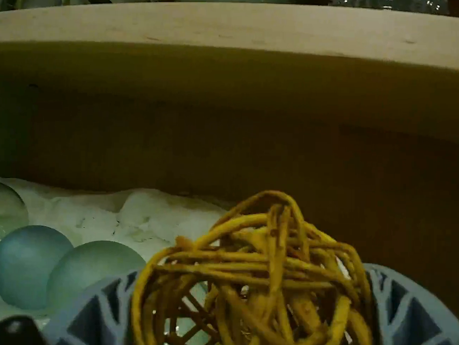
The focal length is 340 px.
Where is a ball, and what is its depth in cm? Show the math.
Location: (24, 259)
Edges: (8, 303), (44, 226)
Size in pixels = √((44 - 8)² + (303 - 226)²) = 85 px
True size ≈ 9.1 cm
Depth = focal length × true size / size in pixels = 340 × 9.1 / 85 = 36.4 cm
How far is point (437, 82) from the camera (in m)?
0.19
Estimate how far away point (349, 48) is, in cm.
18.4
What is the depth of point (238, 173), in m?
0.49
